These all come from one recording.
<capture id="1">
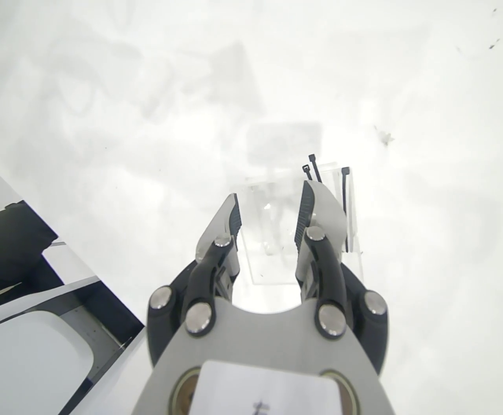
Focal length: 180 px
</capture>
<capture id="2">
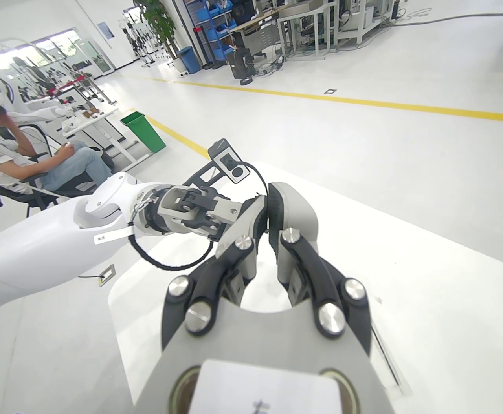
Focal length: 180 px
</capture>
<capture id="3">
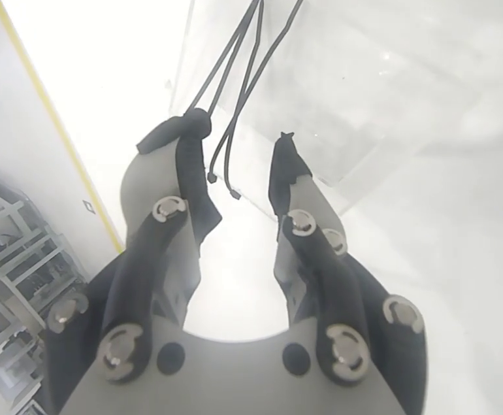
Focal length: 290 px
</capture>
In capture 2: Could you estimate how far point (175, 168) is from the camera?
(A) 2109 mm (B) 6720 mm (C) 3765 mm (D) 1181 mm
A
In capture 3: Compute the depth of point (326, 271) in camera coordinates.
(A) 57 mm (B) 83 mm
B
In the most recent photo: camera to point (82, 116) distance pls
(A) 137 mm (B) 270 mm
B
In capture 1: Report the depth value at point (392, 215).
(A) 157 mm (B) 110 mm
A
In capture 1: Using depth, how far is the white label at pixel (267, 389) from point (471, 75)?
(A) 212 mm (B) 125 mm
A
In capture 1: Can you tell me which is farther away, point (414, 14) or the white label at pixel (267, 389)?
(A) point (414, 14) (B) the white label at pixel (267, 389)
A
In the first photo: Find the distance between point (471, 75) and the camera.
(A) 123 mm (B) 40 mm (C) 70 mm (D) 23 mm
A
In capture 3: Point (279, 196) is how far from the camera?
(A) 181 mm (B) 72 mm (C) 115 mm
C
